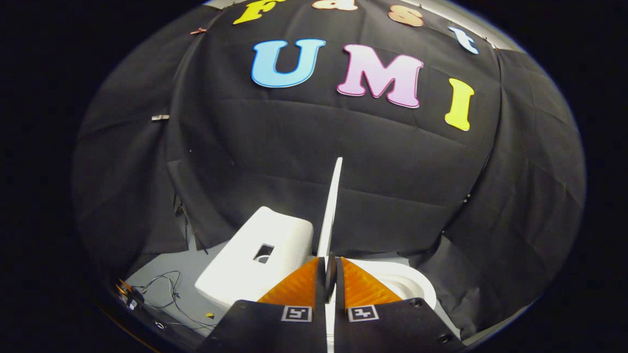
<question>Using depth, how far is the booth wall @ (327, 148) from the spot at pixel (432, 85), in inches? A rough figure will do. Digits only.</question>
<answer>27</answer>
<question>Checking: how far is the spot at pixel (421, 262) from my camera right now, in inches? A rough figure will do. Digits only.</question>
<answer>44</answer>
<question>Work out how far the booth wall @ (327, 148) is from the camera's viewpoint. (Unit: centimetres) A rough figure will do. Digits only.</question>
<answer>84</answer>
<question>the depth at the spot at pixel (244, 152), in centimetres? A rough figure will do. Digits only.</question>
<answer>93</answer>
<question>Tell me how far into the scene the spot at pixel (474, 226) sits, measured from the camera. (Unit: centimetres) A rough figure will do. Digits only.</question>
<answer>69</answer>
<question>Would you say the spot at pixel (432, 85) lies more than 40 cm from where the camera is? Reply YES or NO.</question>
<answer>YES</answer>
